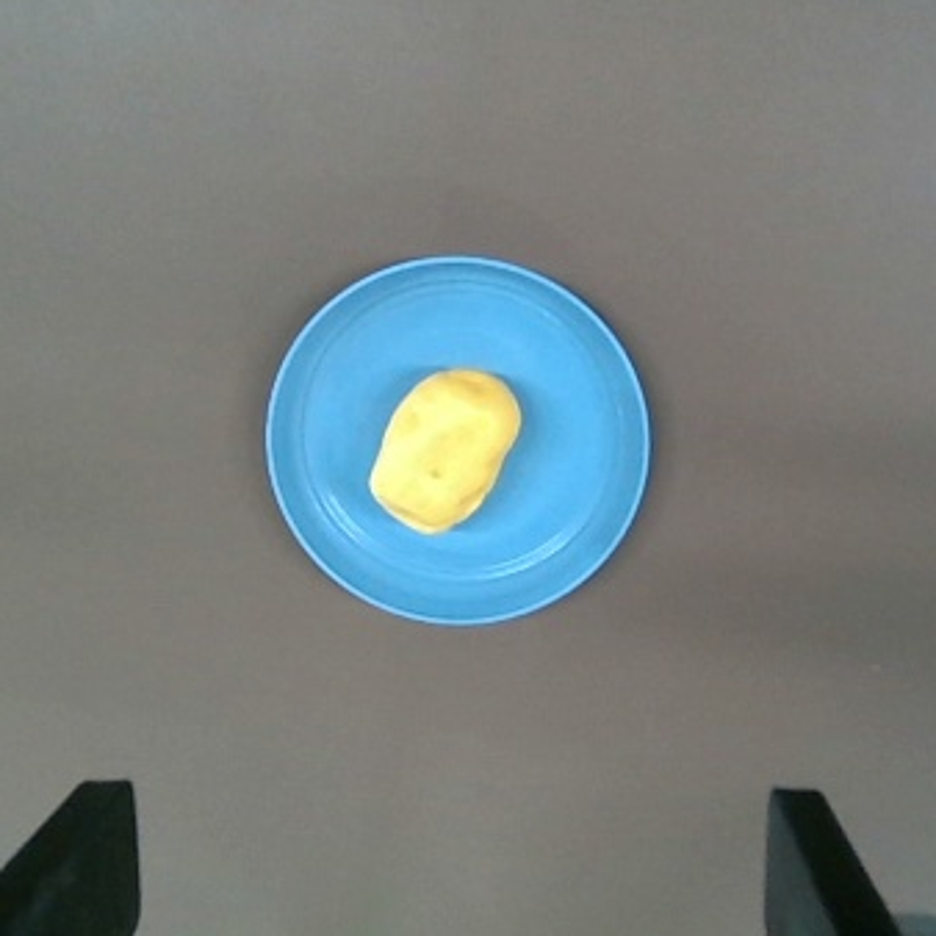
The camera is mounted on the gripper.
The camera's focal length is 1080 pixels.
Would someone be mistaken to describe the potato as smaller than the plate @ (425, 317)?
No
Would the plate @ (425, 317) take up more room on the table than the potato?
Yes
